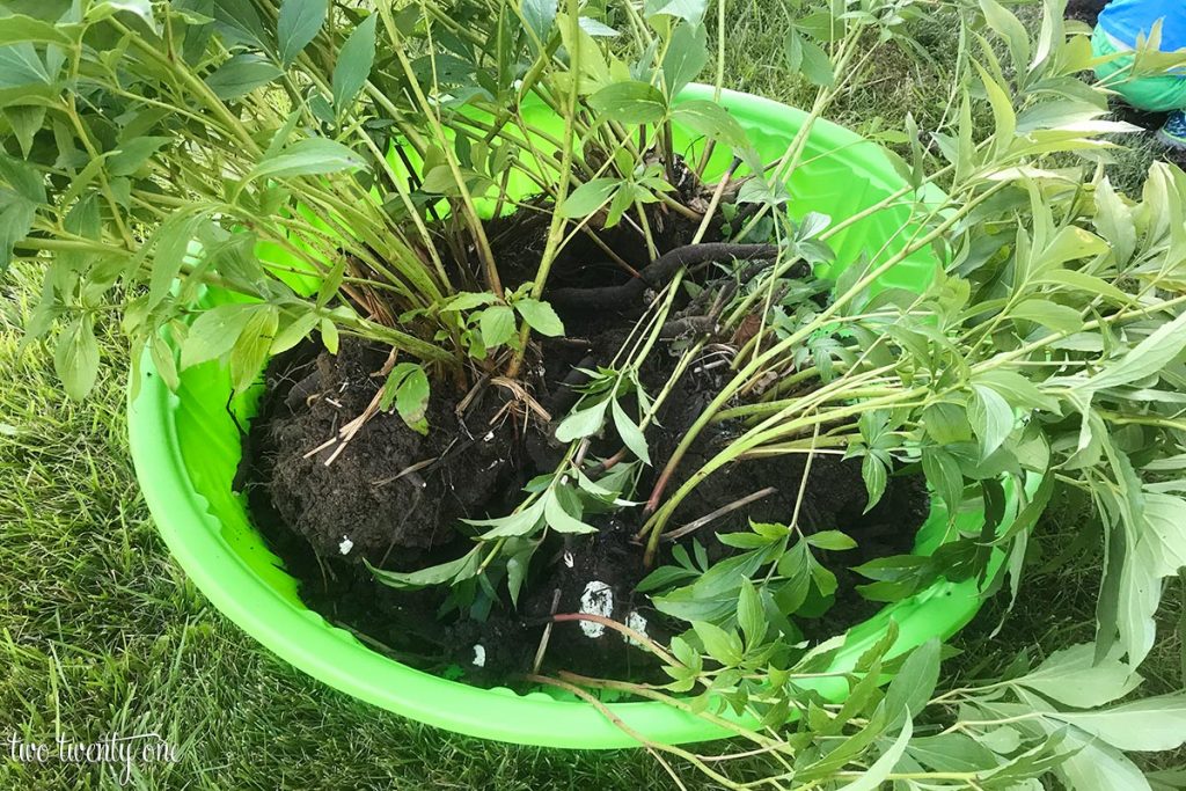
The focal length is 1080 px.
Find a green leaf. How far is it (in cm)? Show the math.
Location: (1081, 678)
Edge pixels: (1011, 680), (1141, 680)
Size in the image = 1141 - 1011 = 130 px
Actual size ≈ 11.3 cm
Depth = focal length × actual size / size in the image = 1080 × 11.3 / 130 = 93.9 cm
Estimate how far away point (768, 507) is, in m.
1.259
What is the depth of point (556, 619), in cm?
123.7
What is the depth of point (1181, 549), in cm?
81.2
